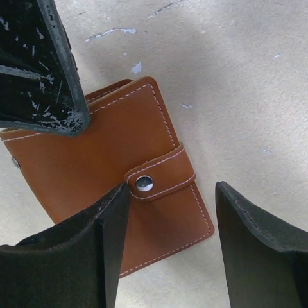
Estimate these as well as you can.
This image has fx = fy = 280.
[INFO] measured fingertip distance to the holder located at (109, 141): 4 centimetres
